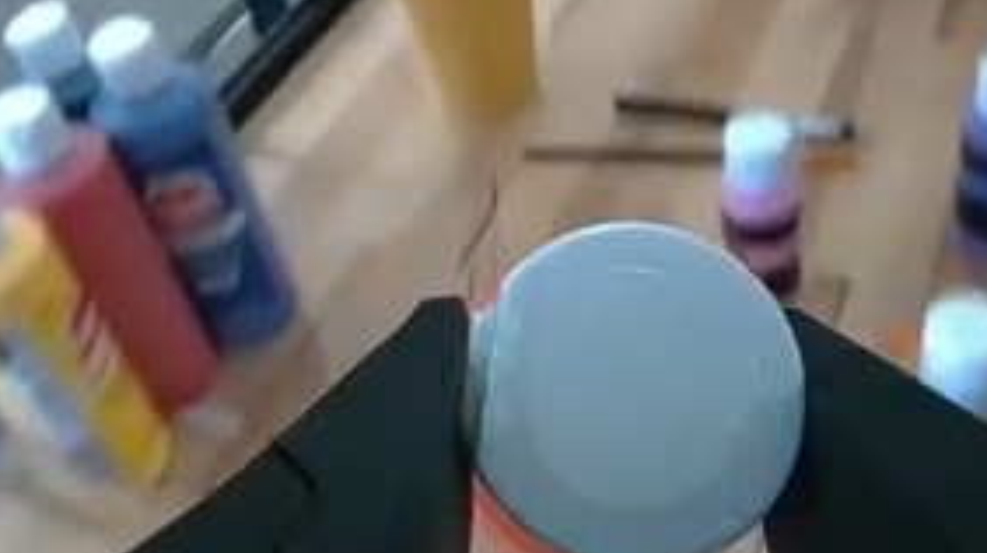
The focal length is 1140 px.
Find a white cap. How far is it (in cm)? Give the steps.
Location: (628, 386)
Endpoints: (467, 404), (803, 404)
Size in the image = 803 - 467 = 336 px
Actual size ~ 2.6 cm
Distance = focal length * actual size / size in the image = 1140 * 2.6 / 336 = 8.8 cm
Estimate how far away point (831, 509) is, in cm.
8.2
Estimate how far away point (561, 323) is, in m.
0.089
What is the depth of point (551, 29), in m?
0.696
